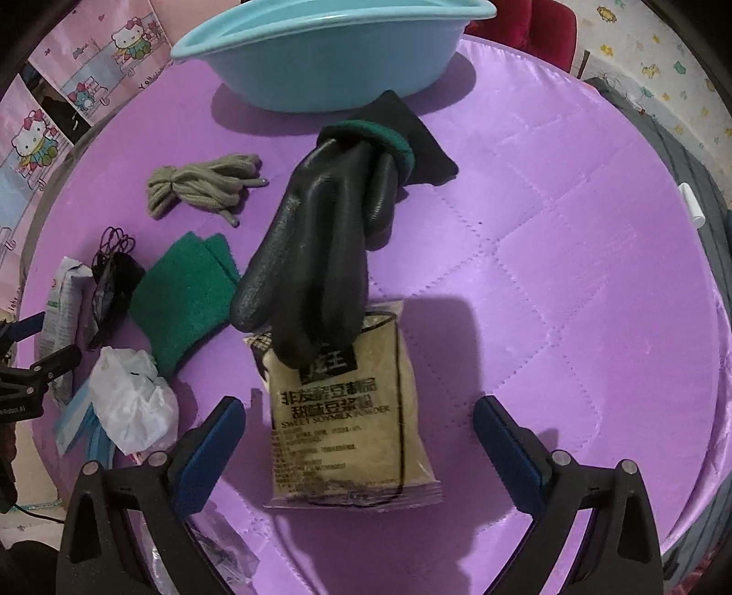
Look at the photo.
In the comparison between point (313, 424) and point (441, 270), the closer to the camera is point (313, 424).
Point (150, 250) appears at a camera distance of 15.7 cm.
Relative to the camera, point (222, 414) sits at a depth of 9.0 cm.
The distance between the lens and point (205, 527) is 10.8 cm.
